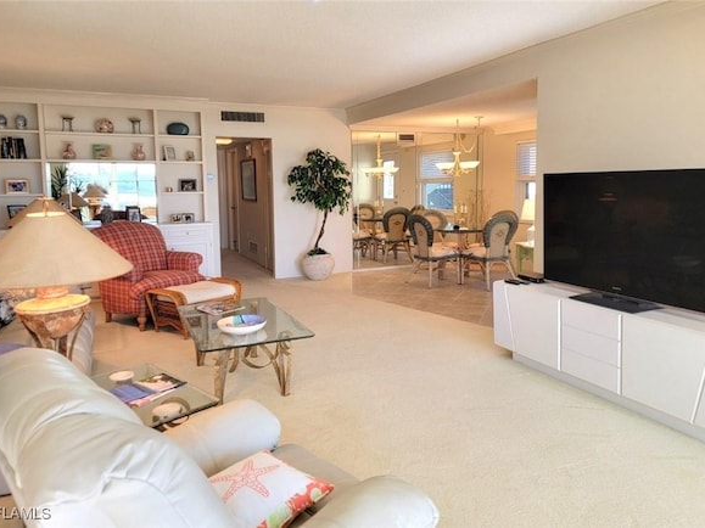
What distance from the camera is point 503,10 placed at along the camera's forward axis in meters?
3.69

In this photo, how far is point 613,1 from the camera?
11.6 feet

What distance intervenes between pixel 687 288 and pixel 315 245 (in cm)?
603

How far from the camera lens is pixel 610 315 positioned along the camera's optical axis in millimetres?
3324

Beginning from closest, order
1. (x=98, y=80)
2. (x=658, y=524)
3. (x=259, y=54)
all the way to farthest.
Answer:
(x=658, y=524) < (x=259, y=54) < (x=98, y=80)

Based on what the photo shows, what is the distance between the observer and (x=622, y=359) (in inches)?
128

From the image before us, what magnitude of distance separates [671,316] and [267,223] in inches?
277

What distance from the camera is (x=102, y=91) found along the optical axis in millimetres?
6734

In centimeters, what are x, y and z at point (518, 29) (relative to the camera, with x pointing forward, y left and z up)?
(414, -129, 182)

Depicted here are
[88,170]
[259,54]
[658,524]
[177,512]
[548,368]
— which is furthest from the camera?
[88,170]

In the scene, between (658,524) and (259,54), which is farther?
(259,54)

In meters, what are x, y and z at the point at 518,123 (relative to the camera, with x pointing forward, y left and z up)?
(8.73, -2.71, 2.31)

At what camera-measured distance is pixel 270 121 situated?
8.08 m

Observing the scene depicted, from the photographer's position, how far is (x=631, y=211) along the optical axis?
11.1 feet

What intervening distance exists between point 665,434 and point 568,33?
3071 mm

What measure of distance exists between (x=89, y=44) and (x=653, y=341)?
478 centimetres

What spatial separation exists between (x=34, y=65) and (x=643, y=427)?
600 cm

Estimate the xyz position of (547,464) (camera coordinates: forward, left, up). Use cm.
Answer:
(268, -98, -101)

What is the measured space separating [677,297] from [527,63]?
2.61 m

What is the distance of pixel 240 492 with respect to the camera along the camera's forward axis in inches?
58.0

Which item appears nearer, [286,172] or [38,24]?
[38,24]

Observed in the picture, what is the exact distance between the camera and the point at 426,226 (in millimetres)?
7532

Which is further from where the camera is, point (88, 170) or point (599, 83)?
point (88, 170)
